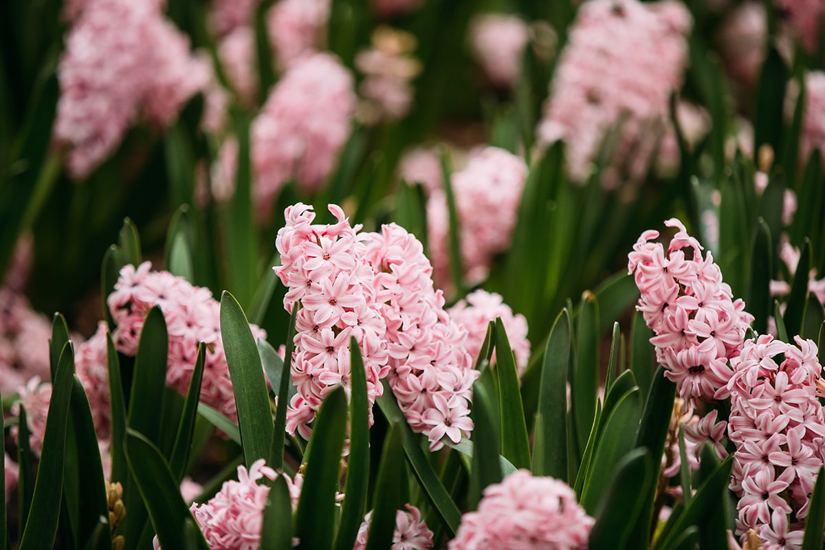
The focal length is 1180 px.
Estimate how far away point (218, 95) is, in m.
1.381
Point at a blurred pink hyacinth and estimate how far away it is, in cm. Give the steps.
Location: (301, 128)
Edges: (258, 218), (334, 57)
Size in the image = sqrt((334 - 258)^2 + (218 - 57)^2) = 178 px
True size ≈ 17.6 cm
Depth = focal length * true size / size in the image = 1180 * 17.6 / 178 = 116.7 cm
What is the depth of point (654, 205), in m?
1.087
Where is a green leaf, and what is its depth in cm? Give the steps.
Location: (247, 380)
Edges: (228, 293), (261, 458)
Size in the image = sqrt((261 - 228)^2 + (458 - 293)^2) = 168 px
True size ≈ 9.0 cm
Depth = focal length * true size / size in the image = 1180 * 9.0 / 168 = 63.2 cm
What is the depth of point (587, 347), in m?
0.724
